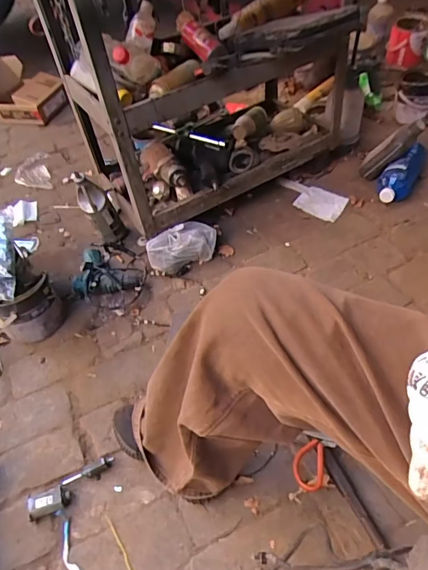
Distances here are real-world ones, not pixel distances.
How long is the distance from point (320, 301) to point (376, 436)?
138mm

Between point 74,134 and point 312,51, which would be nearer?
point 312,51

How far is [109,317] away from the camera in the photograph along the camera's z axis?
1078 mm

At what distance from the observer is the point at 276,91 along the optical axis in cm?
169.1

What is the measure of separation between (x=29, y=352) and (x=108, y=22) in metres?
0.814

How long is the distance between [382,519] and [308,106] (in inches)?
50.86

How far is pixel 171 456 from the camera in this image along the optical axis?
2.365ft

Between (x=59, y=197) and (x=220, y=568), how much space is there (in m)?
1.102

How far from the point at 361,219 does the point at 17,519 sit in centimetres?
108.4

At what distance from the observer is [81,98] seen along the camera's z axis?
97.3 cm

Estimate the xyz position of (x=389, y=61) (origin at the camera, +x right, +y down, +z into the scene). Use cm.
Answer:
(74.8, -95.6, 187.1)

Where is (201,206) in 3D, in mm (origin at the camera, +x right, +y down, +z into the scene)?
(-34, -206, 1152)

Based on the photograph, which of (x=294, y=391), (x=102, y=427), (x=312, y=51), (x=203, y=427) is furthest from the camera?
(x=312, y=51)

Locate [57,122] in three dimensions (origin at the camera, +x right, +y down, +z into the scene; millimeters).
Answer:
(-569, -593, 1597)

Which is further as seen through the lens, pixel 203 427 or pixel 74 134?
pixel 74 134

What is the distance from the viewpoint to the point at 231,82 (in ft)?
3.161

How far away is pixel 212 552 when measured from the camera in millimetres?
734

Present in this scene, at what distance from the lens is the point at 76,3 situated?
700 millimetres

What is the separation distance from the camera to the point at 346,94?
1320 mm

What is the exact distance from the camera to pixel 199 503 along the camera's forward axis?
0.775m

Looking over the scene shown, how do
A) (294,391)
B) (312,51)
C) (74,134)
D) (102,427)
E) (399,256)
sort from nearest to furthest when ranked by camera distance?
1. (294,391)
2. (102,427)
3. (312,51)
4. (399,256)
5. (74,134)

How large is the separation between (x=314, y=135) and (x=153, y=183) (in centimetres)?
50.3

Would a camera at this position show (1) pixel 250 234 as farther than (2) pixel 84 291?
Yes
